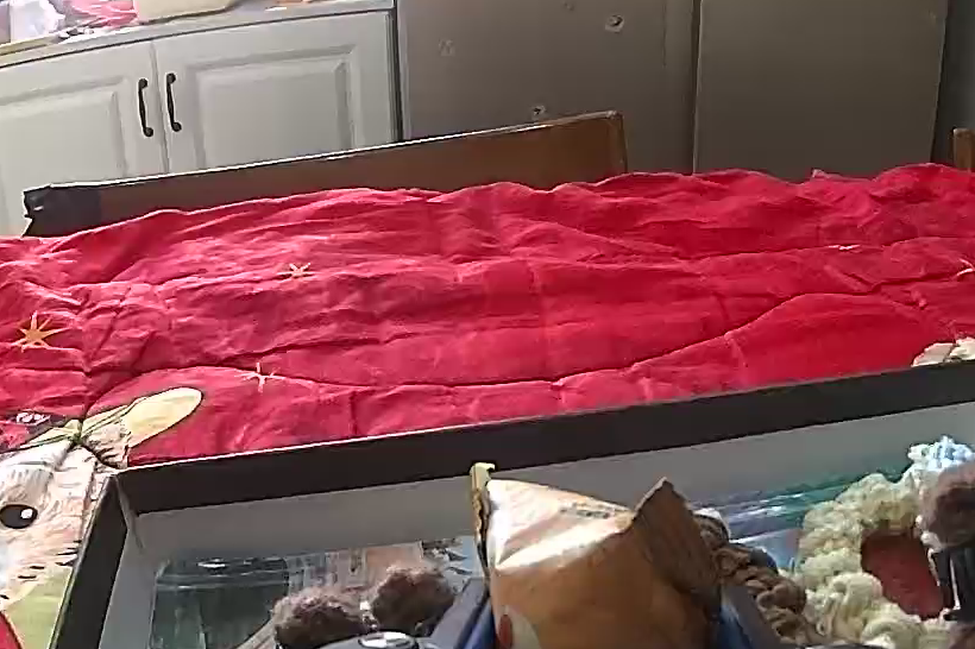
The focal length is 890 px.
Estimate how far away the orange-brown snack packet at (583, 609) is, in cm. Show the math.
Physical size ≈ 3.4 cm
Edges: (495, 620), (717, 595)
Size in the image = √((717 - 495)² + (620 - 595)²) = 223 px
Depth = focal length × physical size / size in the image = 890 × 3.4 / 223 = 13.6 cm
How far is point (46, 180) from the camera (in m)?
1.43
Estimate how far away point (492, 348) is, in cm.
35.1
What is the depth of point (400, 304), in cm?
37.8
